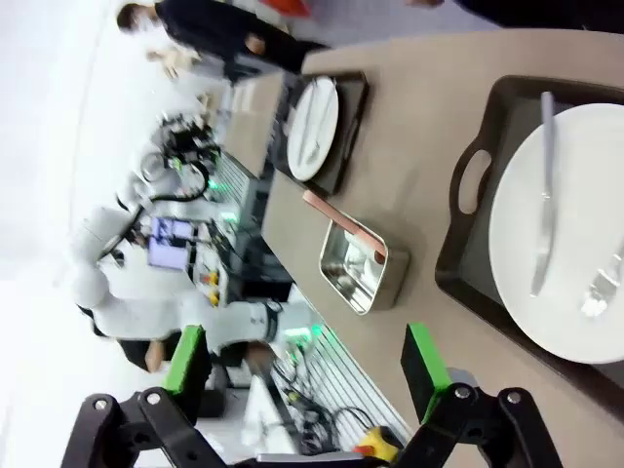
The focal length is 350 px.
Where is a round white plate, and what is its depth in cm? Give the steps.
Pixel: (310, 140)
Endpoints: (299, 179), (327, 77)
Apparent size = √((327 - 299)² + (179 - 77)²) = 106 px
Actual size ≈ 26.5 cm
Depth = focal length · actual size / apparent size = 350 · 26.5 / 106 = 87.5 cm
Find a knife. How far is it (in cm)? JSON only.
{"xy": [549, 210], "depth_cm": 31.4}
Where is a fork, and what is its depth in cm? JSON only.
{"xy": [603, 288], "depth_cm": 25.3}
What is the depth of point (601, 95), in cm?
25.0
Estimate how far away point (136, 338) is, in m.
0.839
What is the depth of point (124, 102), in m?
3.408
